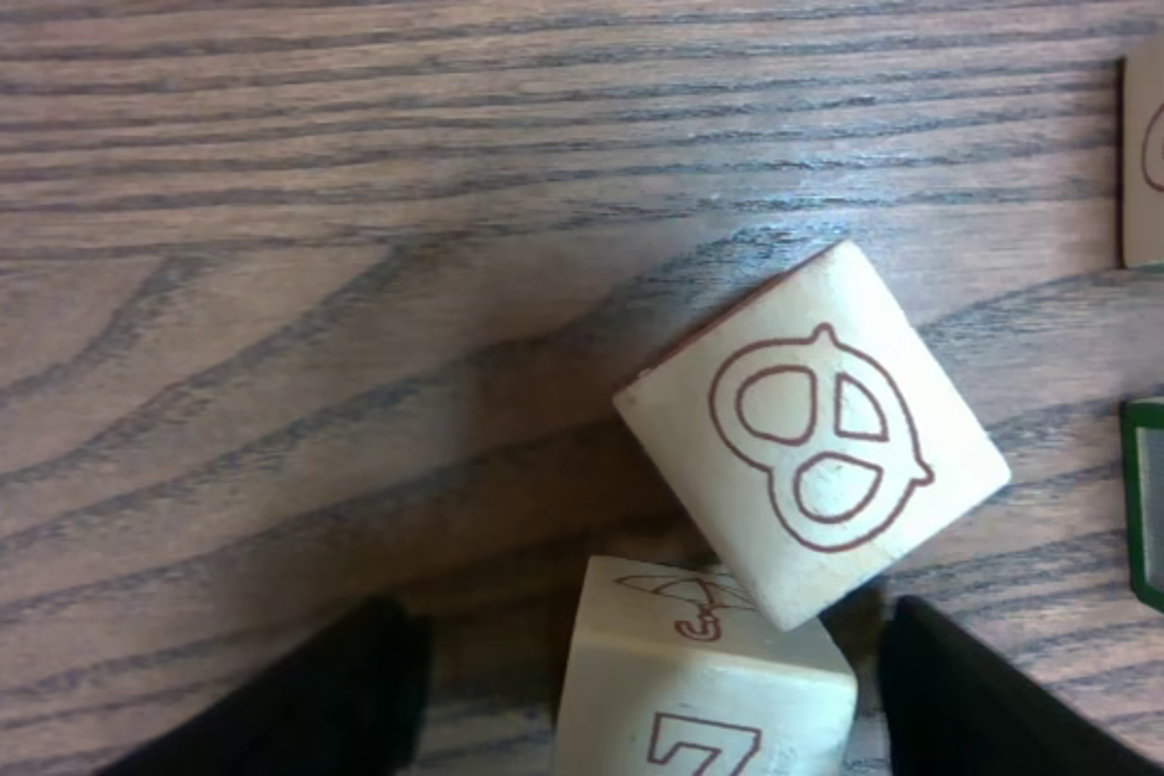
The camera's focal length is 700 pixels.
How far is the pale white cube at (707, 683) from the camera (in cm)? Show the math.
Physical size ~ 2.9 cm
Edge pixels: (570, 664), (854, 705)
Apparent size = sqrt((854 - 570)**2 + (705 - 664)**2) = 287 px
Depth = focal length * physical size / apparent size = 700 * 2.9 / 287 = 7.1 cm
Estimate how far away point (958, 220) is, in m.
0.10
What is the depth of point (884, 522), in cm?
7.0
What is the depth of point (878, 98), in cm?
9.8
